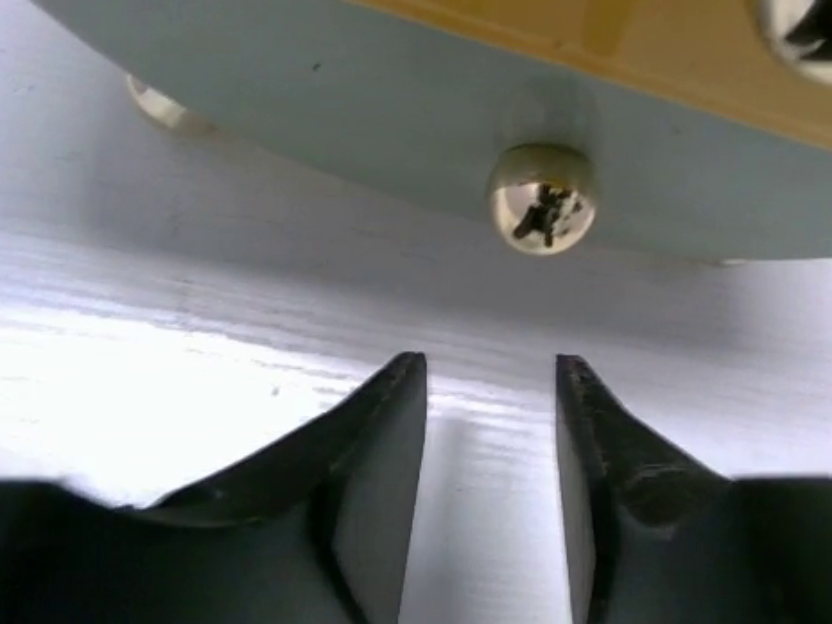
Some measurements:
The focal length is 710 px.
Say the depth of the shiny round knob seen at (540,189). 12.8 centimeters
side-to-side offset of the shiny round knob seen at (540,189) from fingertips right: 1.0 centimeters
